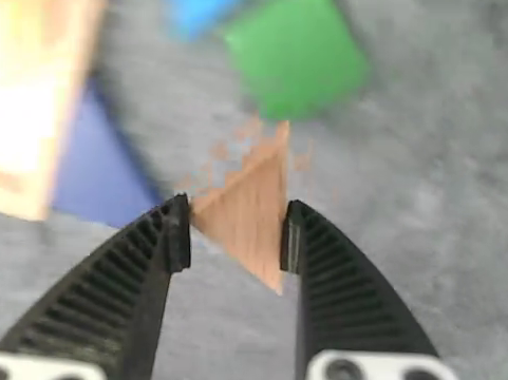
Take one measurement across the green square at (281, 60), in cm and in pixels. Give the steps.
True size ≈ 3.6 cm
Edges: (244, 80), (347, 25)
Size in the image = √((347 − 244)² + (80 − 25)²) = 117 px
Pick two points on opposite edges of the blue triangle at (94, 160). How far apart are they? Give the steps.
True size ≈ 2.7 cm
Edges: (56, 183), (124, 143)
Size in the image = √((124 − 56)² + (183 − 143)²) = 79 px
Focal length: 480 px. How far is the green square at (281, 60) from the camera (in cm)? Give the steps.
Distance = focal length × true size / size in the image = 480 × 3.6 / 117 = 14.8 cm
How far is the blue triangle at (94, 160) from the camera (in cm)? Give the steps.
Distance = focal length × true size / size in the image = 480 × 2.7 / 79 = 16.4 cm
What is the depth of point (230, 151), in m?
0.17
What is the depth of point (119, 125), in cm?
16.7
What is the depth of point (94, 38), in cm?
15.3
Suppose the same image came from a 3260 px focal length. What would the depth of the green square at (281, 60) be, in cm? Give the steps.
Distance = focal length × true size / size in the image = 3260 × 3.6 / 117 = 100.3 cm
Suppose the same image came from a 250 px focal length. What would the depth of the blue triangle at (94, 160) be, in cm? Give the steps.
Distance = focal length × true size / size in the image = 250 × 2.7 / 79 = 8.5 cm
